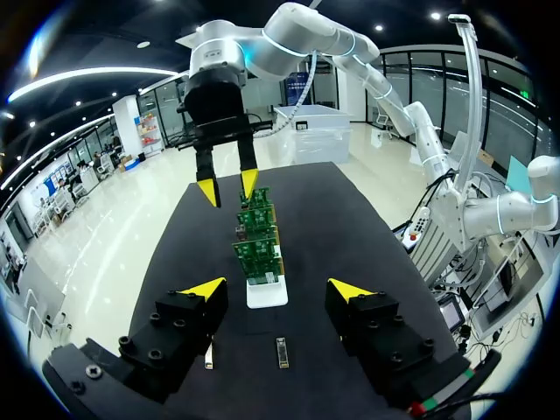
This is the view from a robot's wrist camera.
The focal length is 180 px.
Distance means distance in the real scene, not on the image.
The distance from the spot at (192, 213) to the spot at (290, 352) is 54 centimetres.
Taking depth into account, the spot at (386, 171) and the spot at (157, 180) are 408 centimetres apart.
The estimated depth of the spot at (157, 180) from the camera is 303 centimetres.
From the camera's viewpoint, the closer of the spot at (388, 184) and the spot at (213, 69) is the spot at (213, 69).
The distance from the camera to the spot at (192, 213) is 60 centimetres.
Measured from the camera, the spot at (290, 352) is 25 centimetres away.
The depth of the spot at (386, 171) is 240 centimetres.
